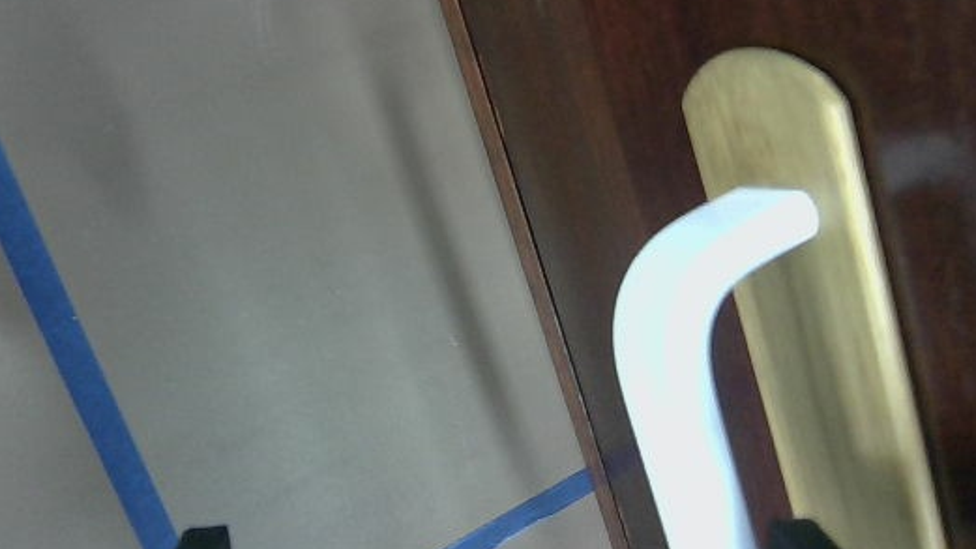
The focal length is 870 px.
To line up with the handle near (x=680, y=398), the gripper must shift right.
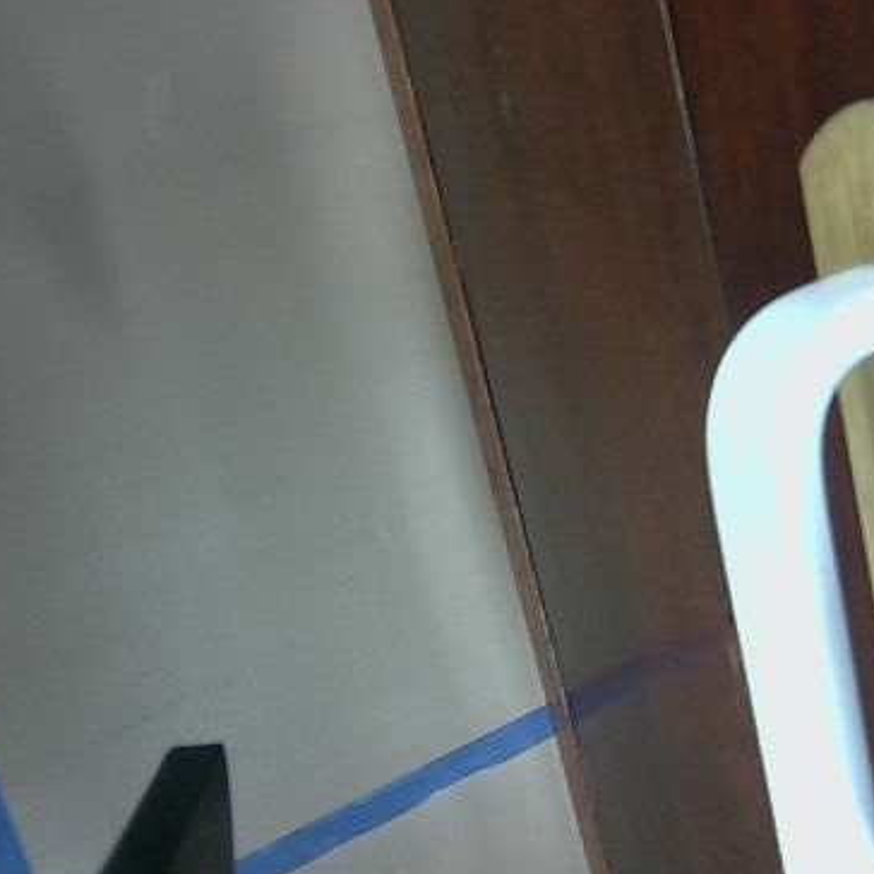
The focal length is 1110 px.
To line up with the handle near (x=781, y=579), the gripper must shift right.
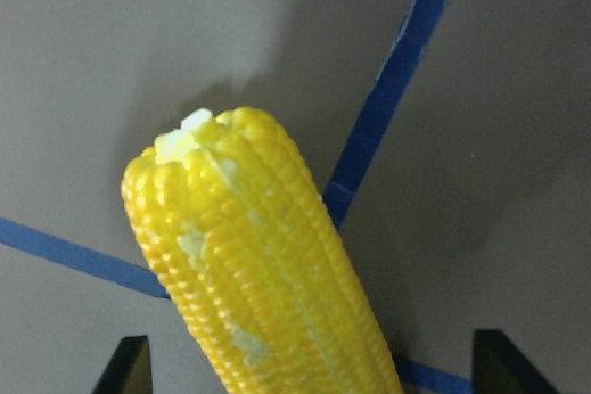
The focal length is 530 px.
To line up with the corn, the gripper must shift left.
